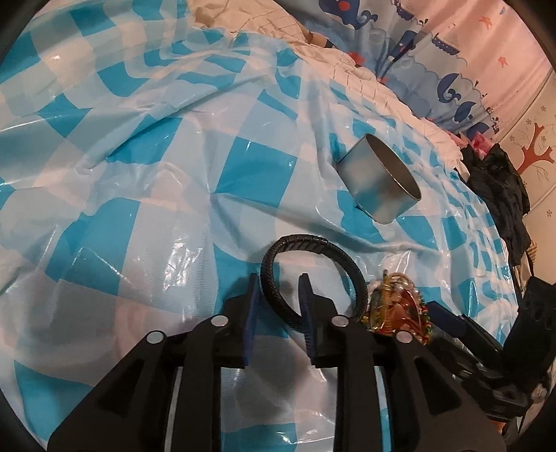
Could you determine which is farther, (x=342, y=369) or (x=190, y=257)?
(x=190, y=257)

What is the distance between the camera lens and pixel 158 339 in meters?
0.063

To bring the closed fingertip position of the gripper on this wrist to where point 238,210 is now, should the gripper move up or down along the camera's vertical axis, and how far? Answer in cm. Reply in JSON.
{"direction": "up", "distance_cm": 4.6}

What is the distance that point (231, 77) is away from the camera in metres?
0.182

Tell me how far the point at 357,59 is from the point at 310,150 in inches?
36.16

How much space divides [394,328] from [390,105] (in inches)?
30.78

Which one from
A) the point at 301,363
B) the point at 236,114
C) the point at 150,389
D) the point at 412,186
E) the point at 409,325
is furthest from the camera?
the point at 412,186

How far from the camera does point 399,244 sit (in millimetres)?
189

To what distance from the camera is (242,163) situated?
0.171 metres

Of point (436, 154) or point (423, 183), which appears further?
point (436, 154)

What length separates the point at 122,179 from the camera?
12.4cm

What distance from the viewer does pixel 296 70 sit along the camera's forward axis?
0.290 meters

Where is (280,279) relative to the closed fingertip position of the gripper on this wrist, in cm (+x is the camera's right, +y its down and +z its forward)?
(0.3, -0.1, 0.4)

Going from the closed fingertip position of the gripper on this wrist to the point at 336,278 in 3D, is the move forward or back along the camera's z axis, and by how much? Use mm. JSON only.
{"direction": "forward", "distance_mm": 23}

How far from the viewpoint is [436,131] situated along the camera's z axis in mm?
740

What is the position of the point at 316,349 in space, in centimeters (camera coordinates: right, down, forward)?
(1.4, 4.4, 6.7)

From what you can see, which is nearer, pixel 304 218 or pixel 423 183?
pixel 304 218

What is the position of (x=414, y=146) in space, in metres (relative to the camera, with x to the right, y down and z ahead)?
(0.376, -0.217, 0.464)

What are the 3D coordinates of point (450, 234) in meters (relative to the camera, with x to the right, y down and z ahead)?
(0.272, 0.013, 0.252)

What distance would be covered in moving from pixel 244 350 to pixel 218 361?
1.1 cm

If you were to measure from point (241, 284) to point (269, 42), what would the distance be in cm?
46.3

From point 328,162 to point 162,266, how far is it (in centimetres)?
18.4

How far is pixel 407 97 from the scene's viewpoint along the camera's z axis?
2.493 feet

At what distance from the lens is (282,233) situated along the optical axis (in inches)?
6.37

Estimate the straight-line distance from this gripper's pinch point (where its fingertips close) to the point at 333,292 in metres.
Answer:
0.044

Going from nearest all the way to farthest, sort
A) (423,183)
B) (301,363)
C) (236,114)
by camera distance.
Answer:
1. (301,363)
2. (236,114)
3. (423,183)

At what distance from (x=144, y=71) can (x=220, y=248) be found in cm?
26.4
